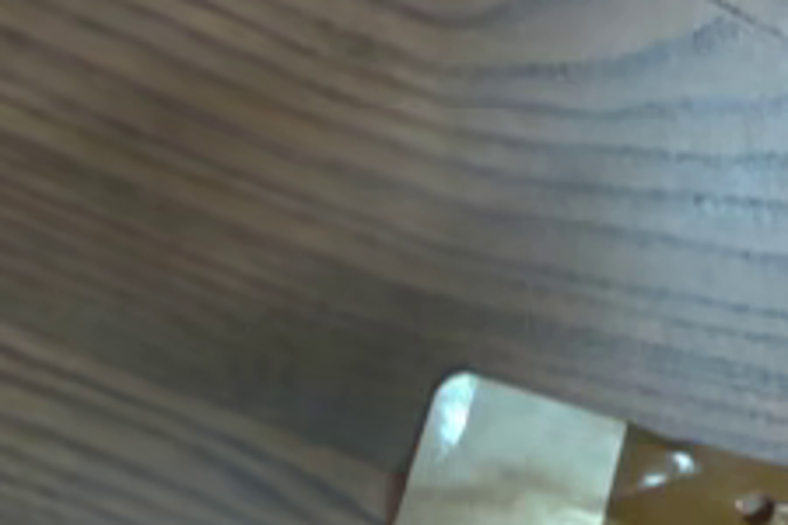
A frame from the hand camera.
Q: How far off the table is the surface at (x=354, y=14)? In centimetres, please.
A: 0.0 centimeters.
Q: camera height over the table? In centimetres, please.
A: 25.1 centimeters.
